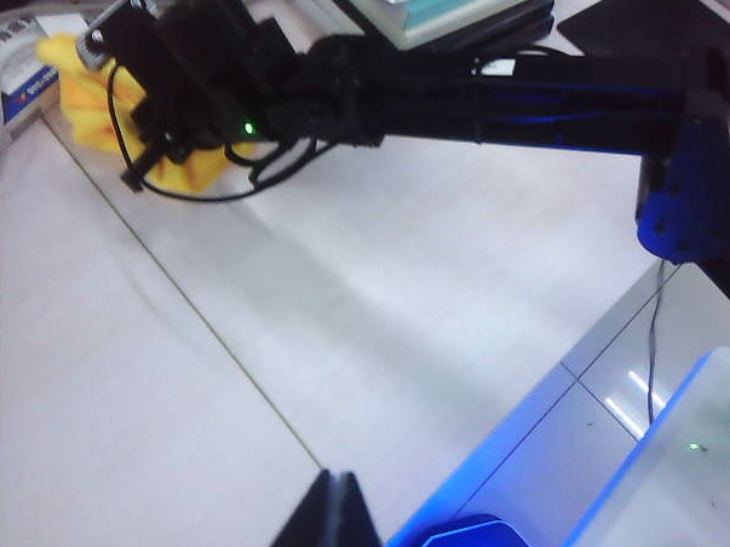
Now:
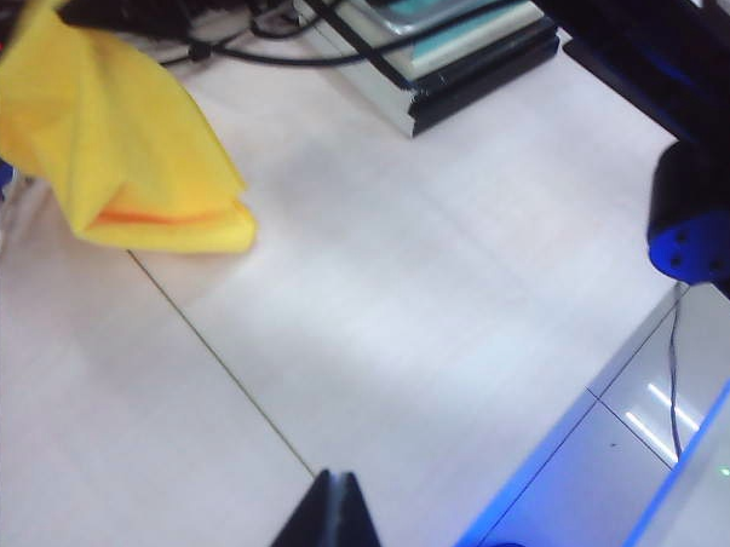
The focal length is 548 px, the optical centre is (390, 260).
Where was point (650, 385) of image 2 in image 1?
[631, 372]
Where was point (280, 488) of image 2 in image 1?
[257, 443]
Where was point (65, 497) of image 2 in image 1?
[45, 445]
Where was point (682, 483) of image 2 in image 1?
[647, 454]
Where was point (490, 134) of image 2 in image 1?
hidden
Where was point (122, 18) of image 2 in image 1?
moved
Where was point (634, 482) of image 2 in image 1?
[608, 460]
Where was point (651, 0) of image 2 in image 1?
moved
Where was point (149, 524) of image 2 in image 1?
[127, 473]
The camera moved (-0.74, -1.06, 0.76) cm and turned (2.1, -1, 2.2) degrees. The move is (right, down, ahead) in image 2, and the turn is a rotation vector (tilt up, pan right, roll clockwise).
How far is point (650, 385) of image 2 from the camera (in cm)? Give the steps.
Match in image 1: (631, 372)
Lens distortion: small
Without the rotation = (631, 372) rotated by (-2.1, 1, -2.2) degrees = (649, 384)
Disparity in x = 649 − 650 = -1 px, too small to triangulate
Estimated depth ≈ 146.7 cm
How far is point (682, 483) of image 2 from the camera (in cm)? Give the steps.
Match in image 1: (647, 454)
Lens distortion: small
Without the rotation = (647, 454) rotated by (-2.1, 1, -2.2) degrees = (670, 468)
Disparity in y = 468 − 483 = -15 px
Pixels from centre = 468 − 260 = 208 px
Depth = (focal length × move down − pixels from centre × move ahead) ÷ disparity = (548 × (-1.06) − 208 × 0.76) ÷ (-15) = (-580.88 − 158.08) ÷ (-15) = -738.96 ÷ (-15) = 49.3 cm
